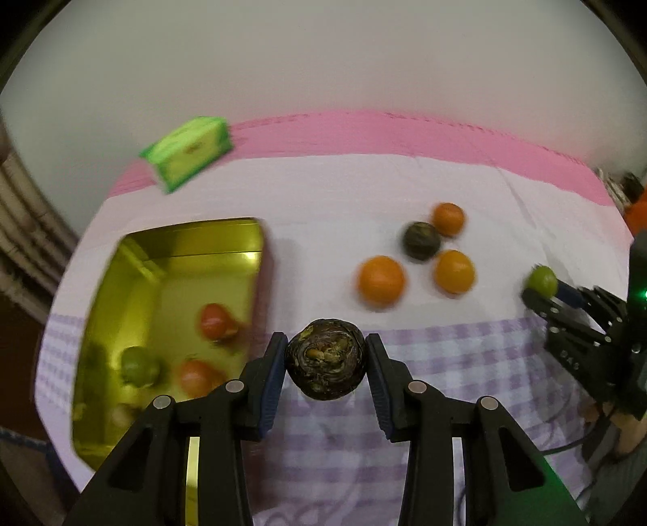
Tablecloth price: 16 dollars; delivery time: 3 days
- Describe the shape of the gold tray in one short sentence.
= The gold tray is roughly rectangular with rounded corners.
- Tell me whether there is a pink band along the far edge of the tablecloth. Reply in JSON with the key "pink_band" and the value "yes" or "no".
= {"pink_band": "yes"}
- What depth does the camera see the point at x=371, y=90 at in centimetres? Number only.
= 34.8
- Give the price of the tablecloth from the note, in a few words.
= 16 dollars
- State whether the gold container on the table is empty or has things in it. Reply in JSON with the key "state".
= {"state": "has things in it"}
